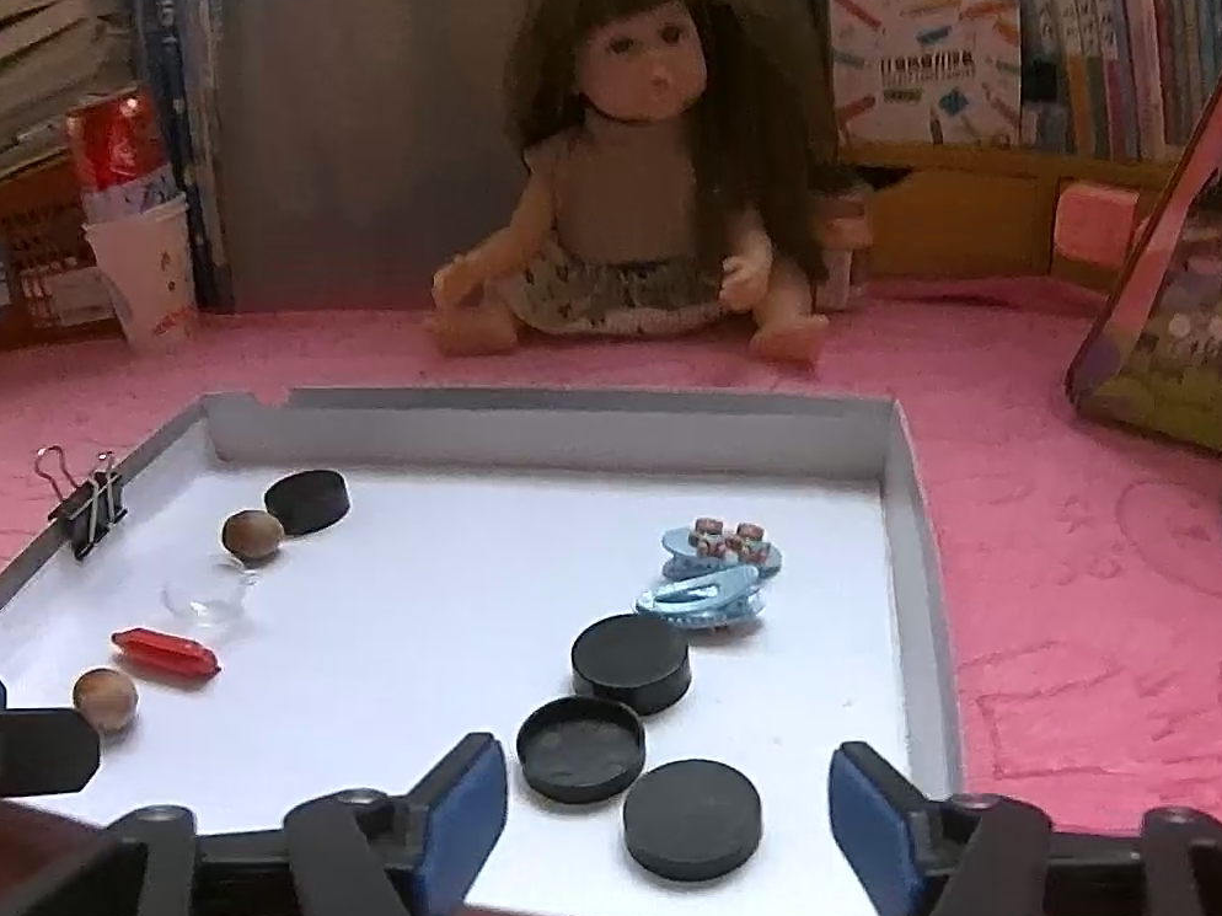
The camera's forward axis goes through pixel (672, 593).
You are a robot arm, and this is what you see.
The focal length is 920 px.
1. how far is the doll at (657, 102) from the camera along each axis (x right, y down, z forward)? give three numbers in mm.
(-9, -222, 435)
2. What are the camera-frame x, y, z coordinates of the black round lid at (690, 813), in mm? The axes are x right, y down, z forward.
(4, 66, 211)
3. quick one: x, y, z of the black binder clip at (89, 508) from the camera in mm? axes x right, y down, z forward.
(-222, -10, 298)
